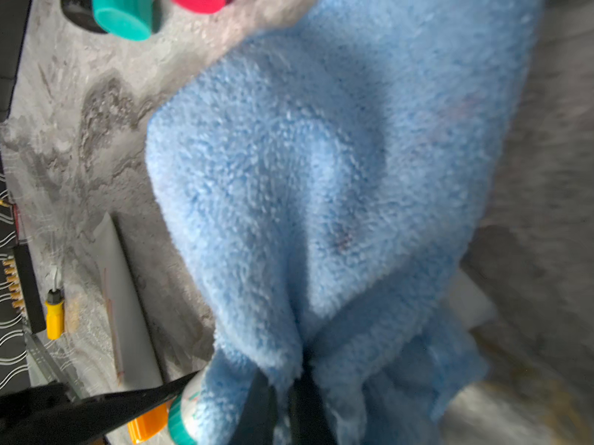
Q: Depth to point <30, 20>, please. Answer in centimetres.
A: Roughly 25.5 cm.
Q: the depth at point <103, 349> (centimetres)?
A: Roughly 28.1 cm.
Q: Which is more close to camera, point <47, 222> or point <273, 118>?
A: Point <273, 118>.
